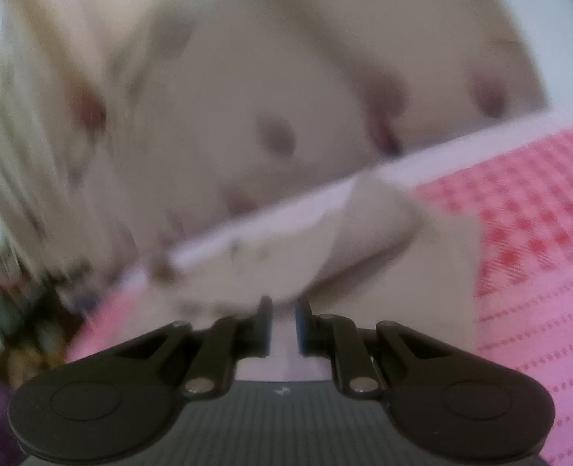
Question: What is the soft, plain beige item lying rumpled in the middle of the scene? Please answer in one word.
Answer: Cloth

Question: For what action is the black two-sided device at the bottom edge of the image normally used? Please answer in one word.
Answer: Gripping

Question: the spot at (x=247, y=99) further than 0.8 meters from cam
Answer: No.

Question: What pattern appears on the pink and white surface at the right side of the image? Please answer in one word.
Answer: Checkered

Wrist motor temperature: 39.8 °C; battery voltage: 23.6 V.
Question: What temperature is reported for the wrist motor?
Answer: 39.8 °C

Question: What distance separates point (x=235, y=75) from the camera? Report lengths in m. Reply in plain English.
Answer: 0.329 meters, roughly.

Question: is point (x=179, y=77) more distant from the lens than point (x=254, y=238)
Answer: No.

